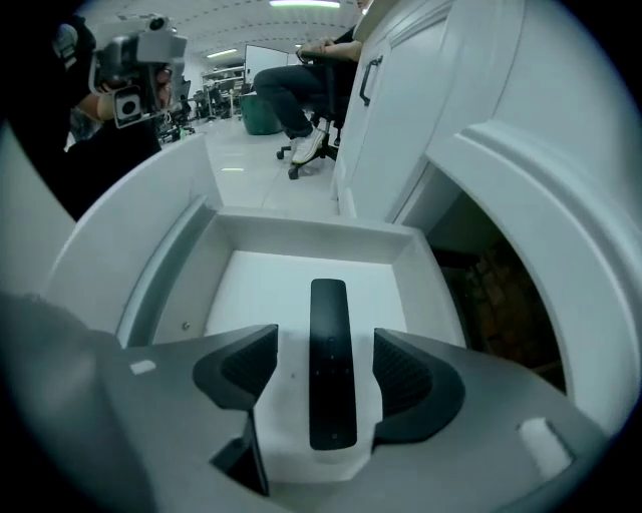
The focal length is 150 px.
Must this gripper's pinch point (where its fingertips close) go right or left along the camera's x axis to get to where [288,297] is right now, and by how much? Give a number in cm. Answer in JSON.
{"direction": "left", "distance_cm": 2.9}

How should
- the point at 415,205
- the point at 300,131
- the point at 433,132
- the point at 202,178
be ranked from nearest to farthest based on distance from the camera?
the point at 433,132 < the point at 202,178 < the point at 415,205 < the point at 300,131

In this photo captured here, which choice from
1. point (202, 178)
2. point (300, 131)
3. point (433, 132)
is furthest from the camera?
point (300, 131)

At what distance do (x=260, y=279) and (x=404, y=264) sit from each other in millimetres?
169

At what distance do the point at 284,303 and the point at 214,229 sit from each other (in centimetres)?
10.3

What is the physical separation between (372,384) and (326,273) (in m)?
0.126

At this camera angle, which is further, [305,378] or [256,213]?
[256,213]

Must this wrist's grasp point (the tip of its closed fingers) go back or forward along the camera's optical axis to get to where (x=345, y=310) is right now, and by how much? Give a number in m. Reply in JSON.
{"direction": "forward", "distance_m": 0.035}

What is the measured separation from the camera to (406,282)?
6.34 inches

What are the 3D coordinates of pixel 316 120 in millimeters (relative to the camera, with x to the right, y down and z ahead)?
(-41, -870, 801)

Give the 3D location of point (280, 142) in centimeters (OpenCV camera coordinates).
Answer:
(-46.1, -120.6, 139.8)

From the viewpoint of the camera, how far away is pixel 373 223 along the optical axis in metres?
0.154

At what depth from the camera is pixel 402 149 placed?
0.473 ft

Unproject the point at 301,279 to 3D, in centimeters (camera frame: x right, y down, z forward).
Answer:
(-2.4, 2.9, 16.7)

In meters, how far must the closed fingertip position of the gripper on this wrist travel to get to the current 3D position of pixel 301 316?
0.040

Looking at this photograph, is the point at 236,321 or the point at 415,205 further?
the point at 415,205

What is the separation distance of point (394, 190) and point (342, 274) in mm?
120

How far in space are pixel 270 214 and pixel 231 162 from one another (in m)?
1.383

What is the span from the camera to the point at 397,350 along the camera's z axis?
0.063m

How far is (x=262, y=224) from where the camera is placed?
0.477 ft

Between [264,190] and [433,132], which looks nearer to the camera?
[433,132]

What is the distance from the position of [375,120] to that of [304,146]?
71.7 centimetres

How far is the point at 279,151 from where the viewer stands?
1.067 m

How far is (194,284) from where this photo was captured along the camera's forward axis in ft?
0.349

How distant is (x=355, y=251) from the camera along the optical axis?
176mm

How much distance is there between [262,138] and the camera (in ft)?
4.895

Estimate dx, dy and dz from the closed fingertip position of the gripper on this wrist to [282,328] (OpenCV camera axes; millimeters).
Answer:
(-32, 19, 27)
